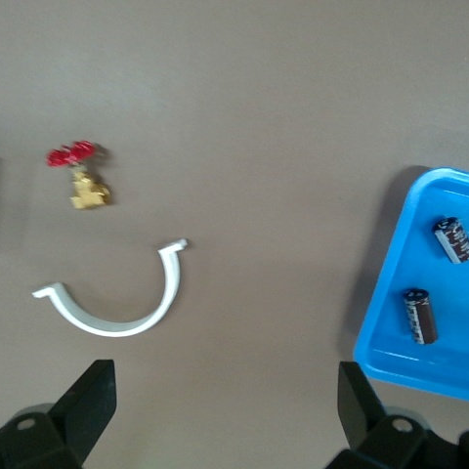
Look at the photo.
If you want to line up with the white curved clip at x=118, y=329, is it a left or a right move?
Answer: left
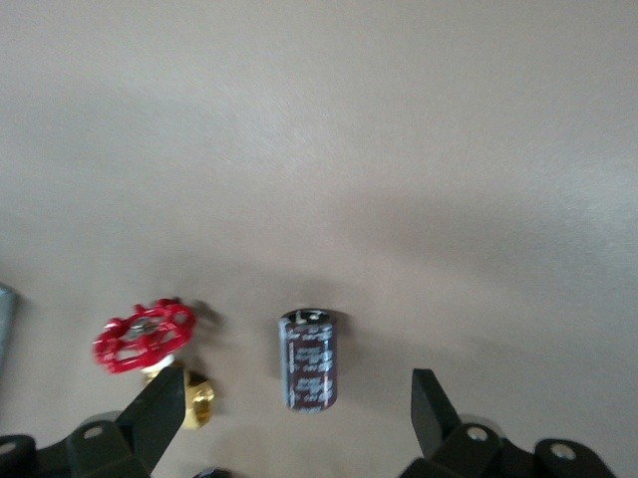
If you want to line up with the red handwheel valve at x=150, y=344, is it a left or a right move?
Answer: left
